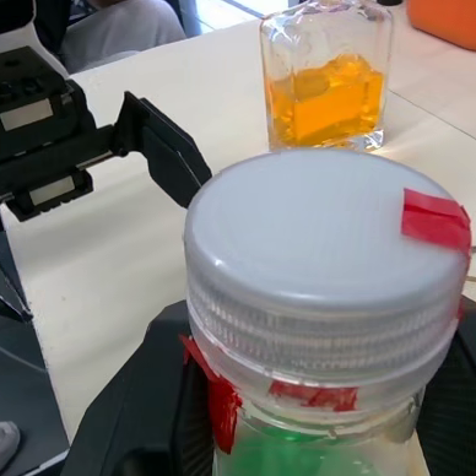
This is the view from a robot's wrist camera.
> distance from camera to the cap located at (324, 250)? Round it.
6 centimetres
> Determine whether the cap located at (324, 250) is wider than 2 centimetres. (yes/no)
yes
